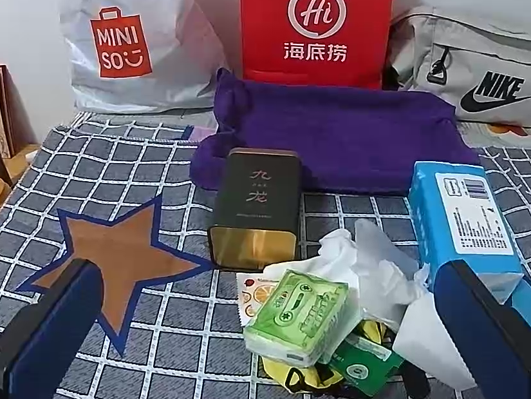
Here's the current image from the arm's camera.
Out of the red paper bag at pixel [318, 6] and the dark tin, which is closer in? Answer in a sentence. It looks like the dark tin is nearer.
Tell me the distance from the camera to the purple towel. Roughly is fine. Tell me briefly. Estimated at 22 inches.
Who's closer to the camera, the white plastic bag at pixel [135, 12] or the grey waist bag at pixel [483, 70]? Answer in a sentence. That's the white plastic bag.
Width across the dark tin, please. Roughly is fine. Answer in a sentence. I'd put it at 3 inches.
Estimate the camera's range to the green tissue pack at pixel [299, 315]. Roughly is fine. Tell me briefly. Estimated at 10 inches.
